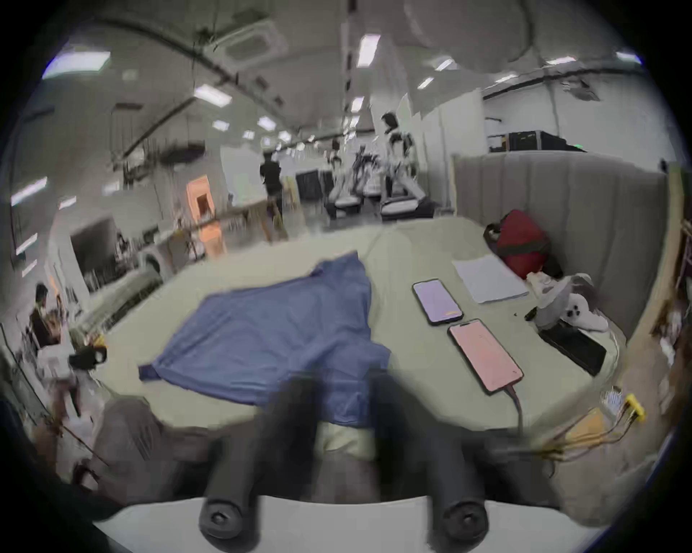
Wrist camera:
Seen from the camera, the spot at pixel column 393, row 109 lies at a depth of 441 cm.
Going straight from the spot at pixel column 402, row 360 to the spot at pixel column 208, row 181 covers 830 cm.
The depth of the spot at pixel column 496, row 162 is 57 cm.
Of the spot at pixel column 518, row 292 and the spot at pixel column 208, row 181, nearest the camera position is the spot at pixel column 518, row 292.
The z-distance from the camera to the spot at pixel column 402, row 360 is 33 cm.
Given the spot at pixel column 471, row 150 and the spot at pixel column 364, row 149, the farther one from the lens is the spot at pixel column 364, row 149.
